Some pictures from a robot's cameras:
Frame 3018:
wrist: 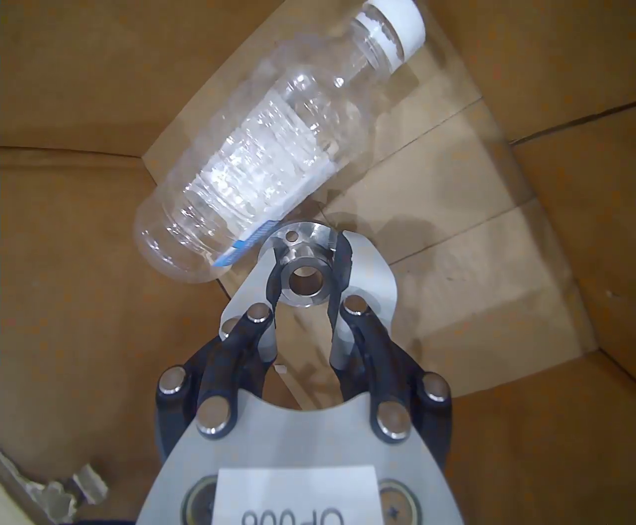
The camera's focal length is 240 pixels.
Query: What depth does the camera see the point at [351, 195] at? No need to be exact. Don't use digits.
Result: six inches
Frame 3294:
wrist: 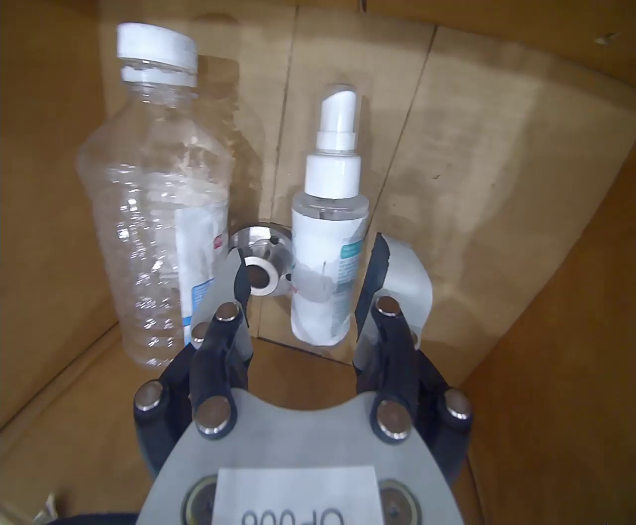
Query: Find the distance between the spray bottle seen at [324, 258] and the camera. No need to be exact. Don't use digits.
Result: five inches
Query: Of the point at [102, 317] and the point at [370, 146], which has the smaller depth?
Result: the point at [370, 146]
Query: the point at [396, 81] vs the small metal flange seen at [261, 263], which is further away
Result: the small metal flange seen at [261, 263]
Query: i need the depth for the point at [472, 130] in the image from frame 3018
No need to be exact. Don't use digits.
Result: five inches
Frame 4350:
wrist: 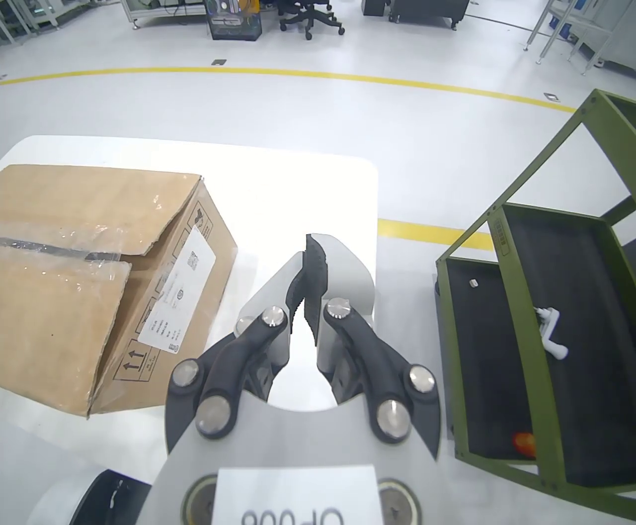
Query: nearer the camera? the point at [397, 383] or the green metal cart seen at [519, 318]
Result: the point at [397, 383]
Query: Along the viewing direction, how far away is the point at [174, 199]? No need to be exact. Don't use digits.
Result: ten inches
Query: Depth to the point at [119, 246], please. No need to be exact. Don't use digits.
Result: nine inches
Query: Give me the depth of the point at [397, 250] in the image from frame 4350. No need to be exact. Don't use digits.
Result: forty-three inches
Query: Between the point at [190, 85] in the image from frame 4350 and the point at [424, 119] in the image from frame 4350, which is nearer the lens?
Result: the point at [424, 119] in the image from frame 4350
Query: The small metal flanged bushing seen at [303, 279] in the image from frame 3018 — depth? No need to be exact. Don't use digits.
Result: five inches
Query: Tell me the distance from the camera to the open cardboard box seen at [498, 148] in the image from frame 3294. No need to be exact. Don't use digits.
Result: four inches
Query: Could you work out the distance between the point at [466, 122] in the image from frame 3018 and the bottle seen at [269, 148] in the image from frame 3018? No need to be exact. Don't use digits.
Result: four inches
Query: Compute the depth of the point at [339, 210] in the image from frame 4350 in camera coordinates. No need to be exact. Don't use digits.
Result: eighteen inches
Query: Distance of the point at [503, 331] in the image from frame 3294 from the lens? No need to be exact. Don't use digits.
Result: six inches
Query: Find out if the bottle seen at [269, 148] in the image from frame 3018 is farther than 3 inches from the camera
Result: yes
